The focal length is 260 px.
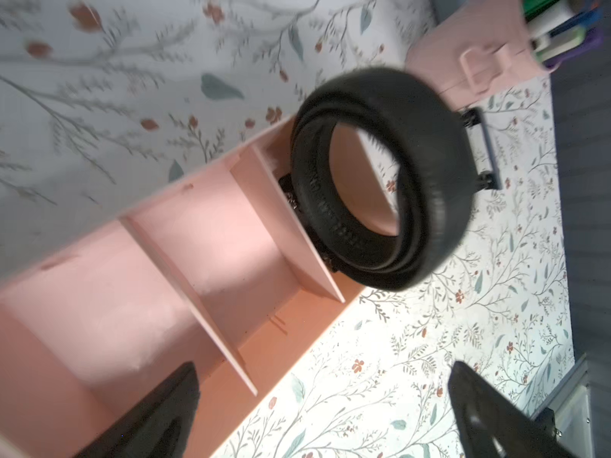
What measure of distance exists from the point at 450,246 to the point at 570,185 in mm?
671

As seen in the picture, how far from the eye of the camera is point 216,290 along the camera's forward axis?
0.200 meters

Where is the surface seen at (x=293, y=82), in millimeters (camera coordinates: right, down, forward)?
(-10, -122, 230)

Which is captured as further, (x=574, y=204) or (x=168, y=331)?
(x=574, y=204)

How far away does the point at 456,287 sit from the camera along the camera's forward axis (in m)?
0.334

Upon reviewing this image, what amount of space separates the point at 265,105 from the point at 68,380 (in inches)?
8.46

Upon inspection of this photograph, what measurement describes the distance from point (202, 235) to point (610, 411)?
0.902 m

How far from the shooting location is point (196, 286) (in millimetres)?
194

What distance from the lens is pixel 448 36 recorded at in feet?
0.822

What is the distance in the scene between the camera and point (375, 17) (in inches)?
10.85

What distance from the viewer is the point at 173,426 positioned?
8.6 centimetres

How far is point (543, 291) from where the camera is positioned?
453 mm

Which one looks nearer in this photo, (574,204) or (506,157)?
(506,157)

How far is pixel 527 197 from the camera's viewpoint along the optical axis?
430 mm

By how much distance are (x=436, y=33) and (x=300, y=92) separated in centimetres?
16.8

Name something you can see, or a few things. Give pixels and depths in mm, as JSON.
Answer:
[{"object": "marker cup", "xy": [471, 52], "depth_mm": 234}]

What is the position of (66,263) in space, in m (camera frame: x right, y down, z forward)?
(-0.141, 0.019, 0.162)

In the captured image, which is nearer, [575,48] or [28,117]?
[28,117]
